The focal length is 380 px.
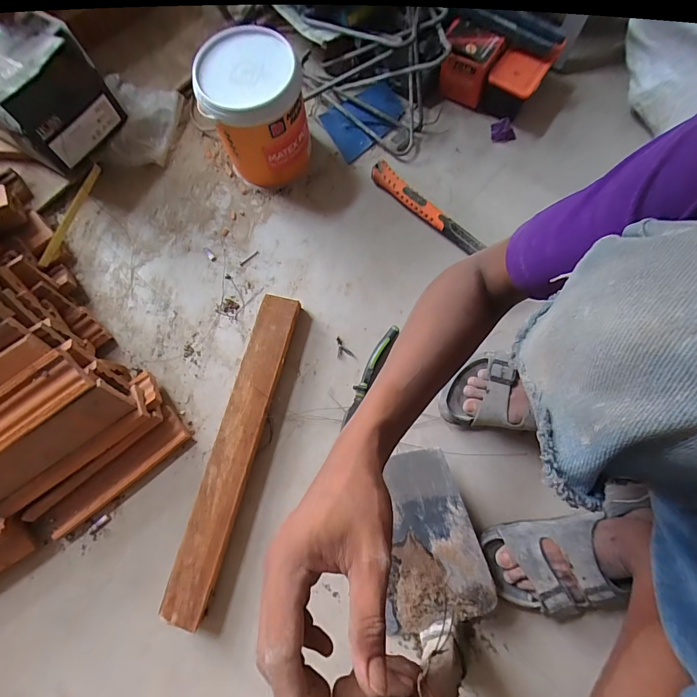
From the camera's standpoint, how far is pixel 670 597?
0.296 m

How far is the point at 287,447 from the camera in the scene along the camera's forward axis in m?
0.582

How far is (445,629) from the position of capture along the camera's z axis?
46.9 centimetres

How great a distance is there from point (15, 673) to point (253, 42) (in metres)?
0.942

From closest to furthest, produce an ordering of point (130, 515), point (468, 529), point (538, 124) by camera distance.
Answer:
point (468, 529), point (130, 515), point (538, 124)

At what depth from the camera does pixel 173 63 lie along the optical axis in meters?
0.737

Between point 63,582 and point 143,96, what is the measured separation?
80.9 centimetres

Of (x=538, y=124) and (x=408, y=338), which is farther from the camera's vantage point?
(x=538, y=124)

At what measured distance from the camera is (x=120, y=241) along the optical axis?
0.662 meters

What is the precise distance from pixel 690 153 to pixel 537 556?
1.537 feet

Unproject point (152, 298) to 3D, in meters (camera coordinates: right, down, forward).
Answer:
(-0.333, -0.085, 0.640)

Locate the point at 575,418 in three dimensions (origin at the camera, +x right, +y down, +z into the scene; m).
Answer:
(0.097, 0.030, 0.161)

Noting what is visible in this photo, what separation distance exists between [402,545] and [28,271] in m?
0.683

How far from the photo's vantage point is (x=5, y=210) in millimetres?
594

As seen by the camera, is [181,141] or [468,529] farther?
[181,141]

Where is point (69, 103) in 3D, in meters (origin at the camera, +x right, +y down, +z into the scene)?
(-0.441, -0.387, 0.593)

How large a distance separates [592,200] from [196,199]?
2.069 ft

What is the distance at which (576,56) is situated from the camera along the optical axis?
671mm

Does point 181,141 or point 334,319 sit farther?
point 181,141

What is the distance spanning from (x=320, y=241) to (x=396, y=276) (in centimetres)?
14.6

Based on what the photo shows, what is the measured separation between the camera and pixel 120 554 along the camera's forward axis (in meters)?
0.554

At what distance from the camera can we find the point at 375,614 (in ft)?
0.682

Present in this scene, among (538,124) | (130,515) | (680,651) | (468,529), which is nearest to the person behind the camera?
(680,651)
